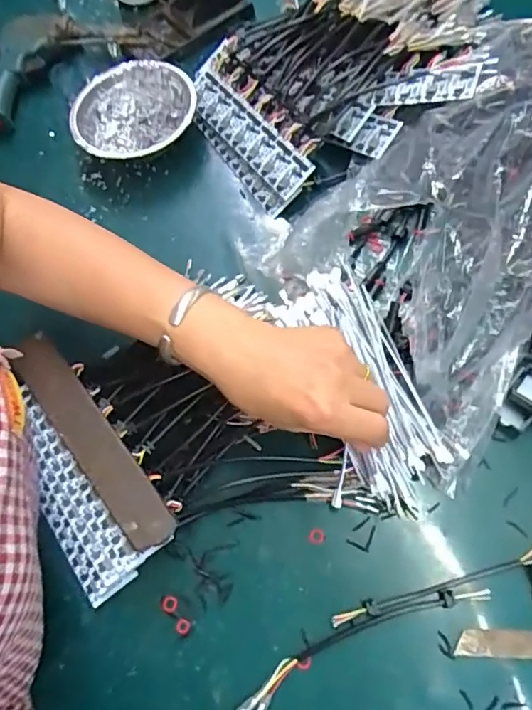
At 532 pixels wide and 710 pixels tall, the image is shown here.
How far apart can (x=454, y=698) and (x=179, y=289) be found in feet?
1.106

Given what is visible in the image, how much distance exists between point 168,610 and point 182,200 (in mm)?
375

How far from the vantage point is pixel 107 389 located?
444mm

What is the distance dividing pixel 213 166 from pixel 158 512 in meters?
0.348

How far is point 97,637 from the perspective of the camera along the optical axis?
15.98 inches

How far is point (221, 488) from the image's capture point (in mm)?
434

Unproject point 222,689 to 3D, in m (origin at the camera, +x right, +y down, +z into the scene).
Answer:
(-0.031, 0.238, 0.388)

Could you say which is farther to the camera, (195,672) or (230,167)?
(230,167)

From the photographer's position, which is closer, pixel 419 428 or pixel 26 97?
pixel 419 428

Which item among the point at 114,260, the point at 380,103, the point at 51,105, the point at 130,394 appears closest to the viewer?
the point at 114,260

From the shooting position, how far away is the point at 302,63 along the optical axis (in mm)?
545

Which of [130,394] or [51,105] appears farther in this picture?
[51,105]

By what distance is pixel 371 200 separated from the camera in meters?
0.422

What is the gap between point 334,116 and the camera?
51.4 cm

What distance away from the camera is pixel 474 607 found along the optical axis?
385 millimetres

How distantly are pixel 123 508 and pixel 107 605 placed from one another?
0.083 meters

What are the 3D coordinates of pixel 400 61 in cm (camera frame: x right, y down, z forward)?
(12.6, -27.5, 51.1)

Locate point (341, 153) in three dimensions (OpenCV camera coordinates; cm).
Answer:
(7.2, -19.4, 52.5)

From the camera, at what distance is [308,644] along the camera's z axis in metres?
0.392

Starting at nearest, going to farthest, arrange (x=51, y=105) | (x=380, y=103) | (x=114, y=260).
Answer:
(x=114, y=260), (x=380, y=103), (x=51, y=105)

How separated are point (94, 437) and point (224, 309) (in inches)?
5.54

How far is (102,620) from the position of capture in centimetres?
40.9
